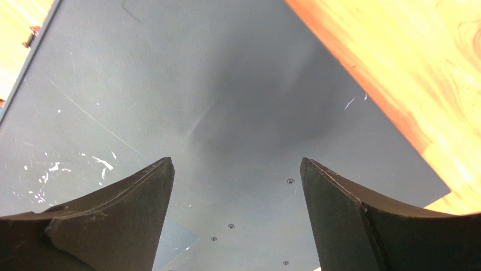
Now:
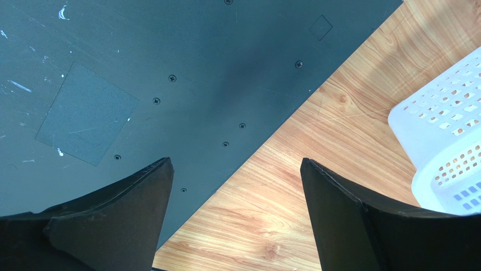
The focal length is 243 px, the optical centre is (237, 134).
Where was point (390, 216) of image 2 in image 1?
on the gripper
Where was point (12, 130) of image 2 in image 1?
hidden
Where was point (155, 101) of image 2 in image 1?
[213, 239]
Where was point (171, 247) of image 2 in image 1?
out of view
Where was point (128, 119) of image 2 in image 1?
[187, 248]
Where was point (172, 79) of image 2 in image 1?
[231, 227]
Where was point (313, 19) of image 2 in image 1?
hidden
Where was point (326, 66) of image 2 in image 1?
hidden
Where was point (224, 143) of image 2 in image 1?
out of view
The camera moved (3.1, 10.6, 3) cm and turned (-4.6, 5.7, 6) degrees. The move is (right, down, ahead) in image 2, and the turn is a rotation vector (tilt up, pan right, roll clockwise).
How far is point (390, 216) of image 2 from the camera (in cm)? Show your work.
In image 1: it moves with the camera, so can't triangulate
Depth by eye ≈ 6.2 cm
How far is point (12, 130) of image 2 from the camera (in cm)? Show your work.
In image 1: hidden, so can't triangulate
Depth by eye ≈ 19.1 cm
